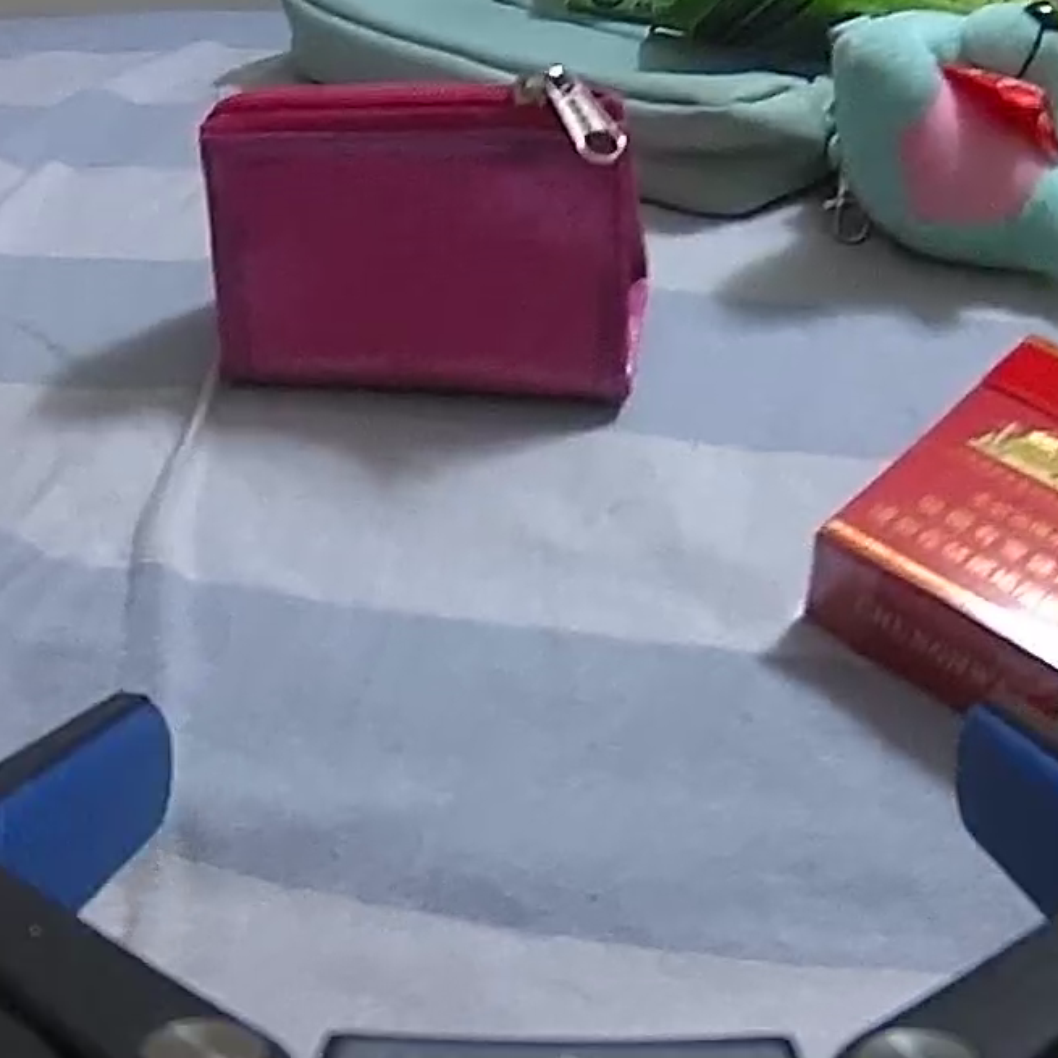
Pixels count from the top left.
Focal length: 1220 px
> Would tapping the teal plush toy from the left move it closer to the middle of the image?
No
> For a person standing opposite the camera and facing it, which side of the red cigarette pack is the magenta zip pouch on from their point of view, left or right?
Right
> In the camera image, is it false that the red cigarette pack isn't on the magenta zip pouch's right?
Yes
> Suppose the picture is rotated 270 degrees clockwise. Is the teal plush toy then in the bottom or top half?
Top
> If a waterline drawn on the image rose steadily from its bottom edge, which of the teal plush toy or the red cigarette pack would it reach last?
The teal plush toy
